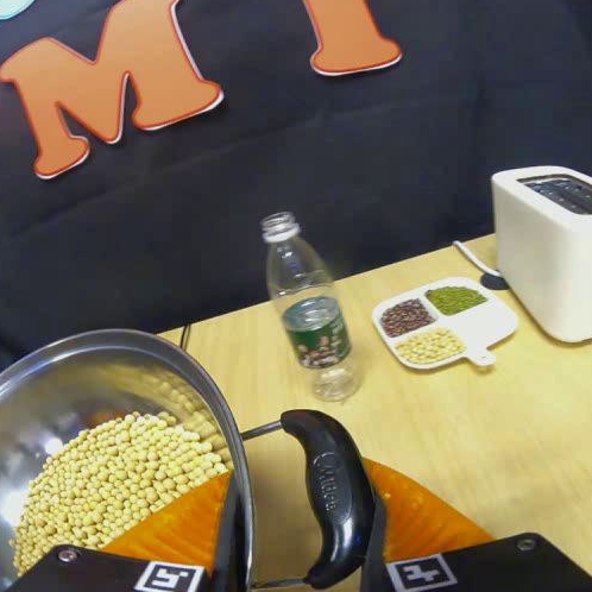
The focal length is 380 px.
A gripper closing on the bottle at (300, 281) needs an opening of about 2.2 in.
